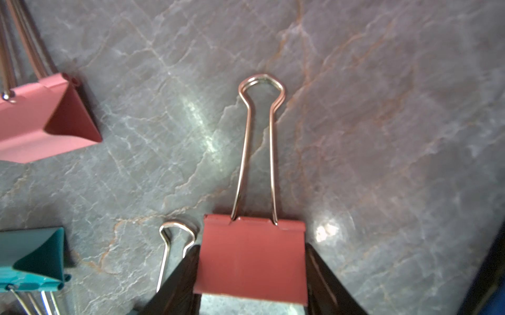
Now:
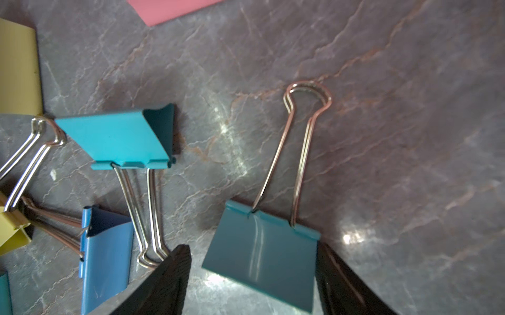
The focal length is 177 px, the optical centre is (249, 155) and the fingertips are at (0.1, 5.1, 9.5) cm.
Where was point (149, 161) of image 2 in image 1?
[43, 283]
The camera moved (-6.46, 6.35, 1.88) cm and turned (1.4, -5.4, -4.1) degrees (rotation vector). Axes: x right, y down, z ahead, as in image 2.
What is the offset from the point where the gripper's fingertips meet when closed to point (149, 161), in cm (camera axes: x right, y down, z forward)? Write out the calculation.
Same point in image 1: (43, 283)
Lens distortion: small, but non-square pixels can throw off triangulation
Depth by eye ≈ 9.8 cm
Right of the camera = (x − centre x) × depth ÷ focal length = (149 − 249) × 9.8 ÷ 177 = -5.5 cm
Down from the camera = (y − centre y) × depth ÷ focal length = (161 − 155) × 9.8 ÷ 177 = 0.3 cm
Offset = (right, down, depth) − fingertips = (-5.5, 0.3, 9.8) − (0.1, 5.1, 9.5) = (-5.6, -4.8, 0.3) cm
Would closing now pinch that exact spot? no
